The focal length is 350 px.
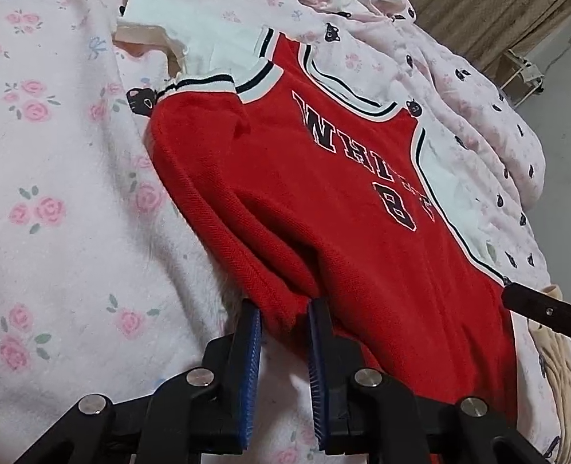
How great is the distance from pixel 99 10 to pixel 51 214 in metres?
0.149

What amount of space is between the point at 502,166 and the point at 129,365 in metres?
0.766

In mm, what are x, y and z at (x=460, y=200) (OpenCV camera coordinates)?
(230, -39, 421)

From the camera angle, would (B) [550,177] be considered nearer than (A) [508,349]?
No

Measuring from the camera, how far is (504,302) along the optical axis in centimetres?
20.5

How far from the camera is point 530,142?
70.5 centimetres

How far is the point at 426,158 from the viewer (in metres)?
0.396

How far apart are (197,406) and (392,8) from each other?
661 mm

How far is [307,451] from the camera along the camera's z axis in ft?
0.409

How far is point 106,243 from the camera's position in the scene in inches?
4.31

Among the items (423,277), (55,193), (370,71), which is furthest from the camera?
(370,71)

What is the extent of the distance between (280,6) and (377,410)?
429 millimetres

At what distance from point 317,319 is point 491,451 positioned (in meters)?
0.068

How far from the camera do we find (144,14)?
20.2 cm

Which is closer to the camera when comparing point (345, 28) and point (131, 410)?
point (131, 410)

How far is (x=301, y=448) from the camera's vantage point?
0.405 ft

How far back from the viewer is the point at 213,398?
7.5 cm

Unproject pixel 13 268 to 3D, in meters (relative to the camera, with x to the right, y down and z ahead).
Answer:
(-0.087, 0.012, 0.087)

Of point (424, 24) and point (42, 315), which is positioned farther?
point (424, 24)

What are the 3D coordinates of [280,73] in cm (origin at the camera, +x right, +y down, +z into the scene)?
(-0.4, -12.1, 25.0)

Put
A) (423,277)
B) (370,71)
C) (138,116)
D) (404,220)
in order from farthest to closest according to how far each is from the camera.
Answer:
(370,71) → (404,220) → (423,277) → (138,116)

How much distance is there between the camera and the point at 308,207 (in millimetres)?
169

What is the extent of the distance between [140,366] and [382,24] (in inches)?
21.68
